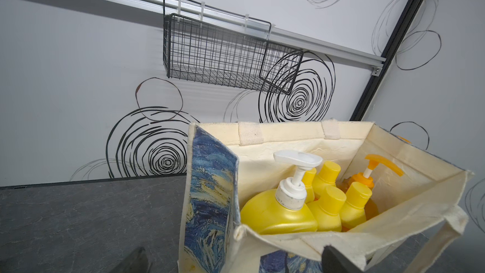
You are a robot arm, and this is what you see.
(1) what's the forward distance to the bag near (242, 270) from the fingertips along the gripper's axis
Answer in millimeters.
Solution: 51 mm
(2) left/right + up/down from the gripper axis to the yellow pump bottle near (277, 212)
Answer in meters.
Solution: right 0.053 m / down 0.083 m
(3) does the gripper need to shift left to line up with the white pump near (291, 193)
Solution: no
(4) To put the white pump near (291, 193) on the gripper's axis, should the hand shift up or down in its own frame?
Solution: down
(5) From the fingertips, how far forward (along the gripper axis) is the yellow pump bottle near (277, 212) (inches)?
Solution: 4.2 in
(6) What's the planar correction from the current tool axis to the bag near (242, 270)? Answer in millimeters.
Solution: right 8 mm / down 98 mm
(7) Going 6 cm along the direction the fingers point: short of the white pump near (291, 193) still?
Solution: yes
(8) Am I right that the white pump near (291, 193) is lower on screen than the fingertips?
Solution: no
